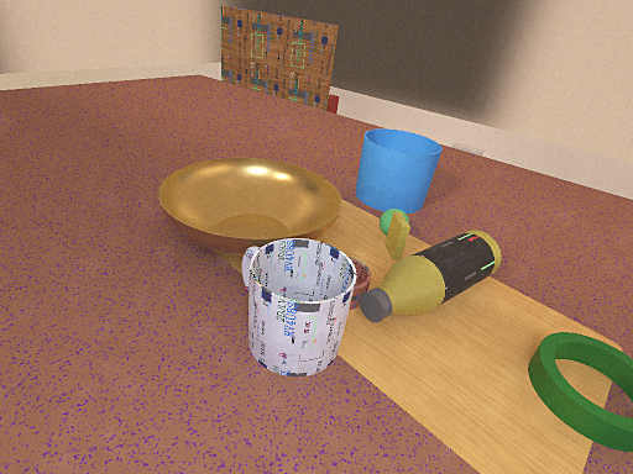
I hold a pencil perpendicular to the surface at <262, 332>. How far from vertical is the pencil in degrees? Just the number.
89
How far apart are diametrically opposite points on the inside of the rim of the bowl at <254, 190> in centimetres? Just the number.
21
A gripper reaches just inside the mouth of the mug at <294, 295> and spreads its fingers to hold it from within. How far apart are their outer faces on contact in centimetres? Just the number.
8
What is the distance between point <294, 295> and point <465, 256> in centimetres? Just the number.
18
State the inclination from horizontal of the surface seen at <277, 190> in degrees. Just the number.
40
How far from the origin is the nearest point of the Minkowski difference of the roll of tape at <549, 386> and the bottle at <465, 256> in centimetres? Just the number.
8
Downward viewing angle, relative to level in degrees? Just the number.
32
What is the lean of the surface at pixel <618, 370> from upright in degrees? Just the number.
0
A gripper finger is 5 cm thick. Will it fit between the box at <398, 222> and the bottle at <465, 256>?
no
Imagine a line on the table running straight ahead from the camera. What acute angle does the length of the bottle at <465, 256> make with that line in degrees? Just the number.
47
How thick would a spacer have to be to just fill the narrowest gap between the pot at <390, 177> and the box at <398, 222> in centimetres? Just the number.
9
